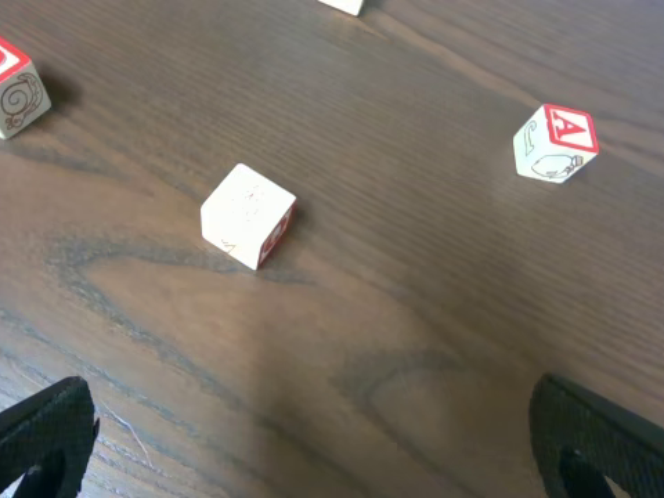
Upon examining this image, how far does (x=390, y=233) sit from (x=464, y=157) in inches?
2.89

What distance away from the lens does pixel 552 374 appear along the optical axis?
0.219 m

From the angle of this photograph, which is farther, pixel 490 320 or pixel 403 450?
pixel 490 320

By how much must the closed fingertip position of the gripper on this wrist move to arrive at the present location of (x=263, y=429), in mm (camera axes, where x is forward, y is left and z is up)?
(85, 22, -38)

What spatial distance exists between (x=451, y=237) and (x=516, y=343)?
61 millimetres

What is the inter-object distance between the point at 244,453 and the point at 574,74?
0.323m

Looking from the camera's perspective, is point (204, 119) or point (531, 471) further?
point (204, 119)

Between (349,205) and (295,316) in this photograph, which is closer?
(295,316)

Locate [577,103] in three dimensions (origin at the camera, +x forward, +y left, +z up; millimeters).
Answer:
(309, -164, 98)

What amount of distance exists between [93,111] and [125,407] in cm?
14.9

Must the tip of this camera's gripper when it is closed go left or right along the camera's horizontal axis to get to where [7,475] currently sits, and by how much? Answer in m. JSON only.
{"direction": "left", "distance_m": 0.048}

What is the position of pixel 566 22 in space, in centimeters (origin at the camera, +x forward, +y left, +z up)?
(34.8, -17.7, 17.1)

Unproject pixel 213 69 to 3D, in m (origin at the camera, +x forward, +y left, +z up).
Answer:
(0.252, 0.068, 0.103)

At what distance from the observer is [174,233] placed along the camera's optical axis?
8.09 inches

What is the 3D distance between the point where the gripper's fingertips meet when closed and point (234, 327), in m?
0.106

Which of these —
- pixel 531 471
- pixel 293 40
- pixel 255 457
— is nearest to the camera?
pixel 255 457

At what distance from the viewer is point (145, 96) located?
0.768ft

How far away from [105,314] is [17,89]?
112 mm

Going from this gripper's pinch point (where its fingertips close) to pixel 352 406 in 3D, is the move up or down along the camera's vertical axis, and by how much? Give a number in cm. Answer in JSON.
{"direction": "down", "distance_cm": 3.2}

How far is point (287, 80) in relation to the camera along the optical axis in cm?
26.1

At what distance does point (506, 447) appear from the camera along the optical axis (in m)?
0.199

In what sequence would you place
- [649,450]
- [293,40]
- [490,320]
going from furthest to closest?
1. [293,40]
2. [490,320]
3. [649,450]

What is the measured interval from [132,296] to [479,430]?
0.162 m

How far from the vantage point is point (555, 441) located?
84mm

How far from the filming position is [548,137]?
0.819 feet

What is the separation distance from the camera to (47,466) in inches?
3.29

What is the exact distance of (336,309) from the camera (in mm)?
208
